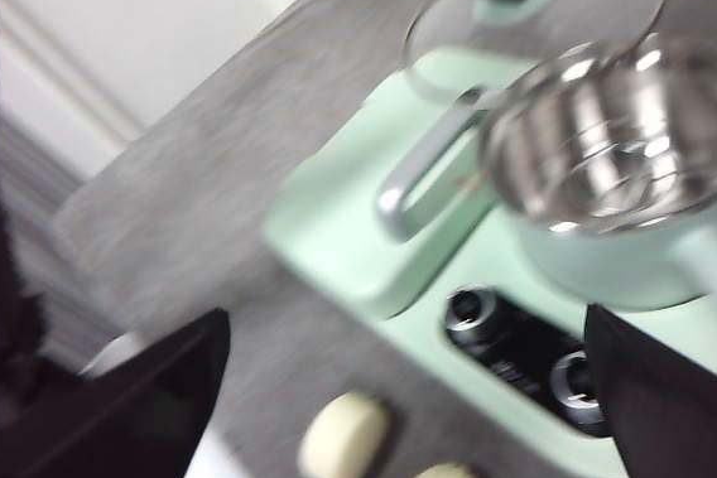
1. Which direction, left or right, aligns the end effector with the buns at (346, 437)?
Left
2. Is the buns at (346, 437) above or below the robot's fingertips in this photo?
Below
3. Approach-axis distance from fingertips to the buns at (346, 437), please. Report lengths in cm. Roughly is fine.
Approx. 19 cm
